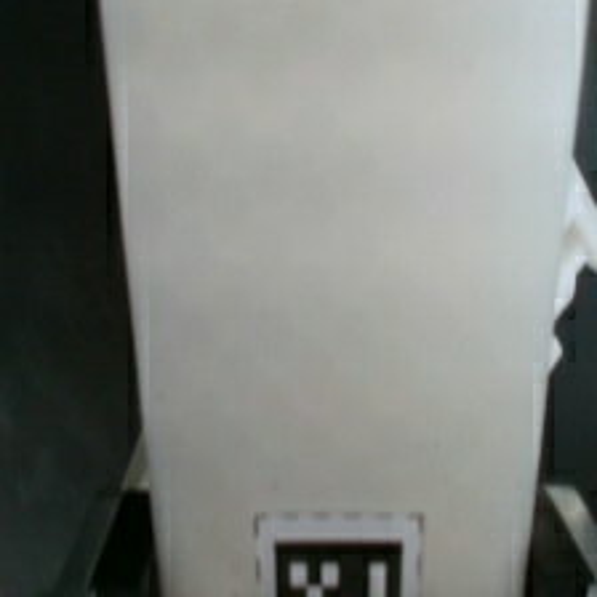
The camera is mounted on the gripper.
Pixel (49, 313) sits 0.231 m from the camera.
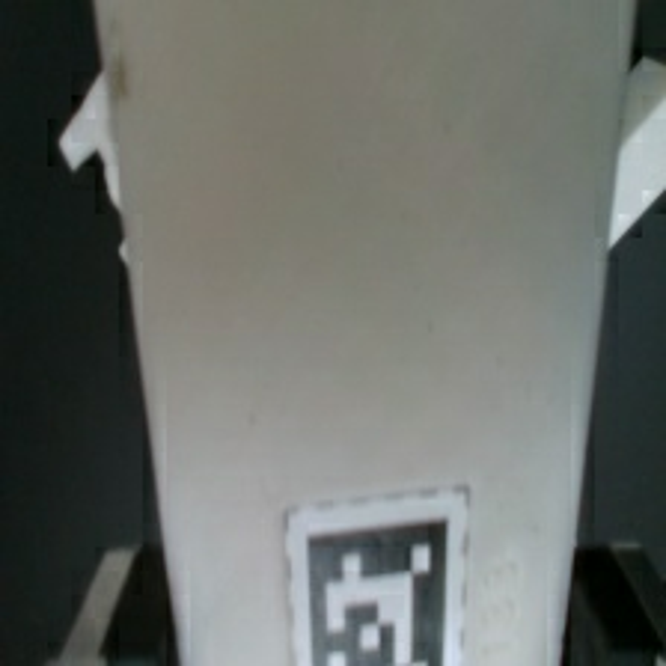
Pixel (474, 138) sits 0.052 m from the camera.
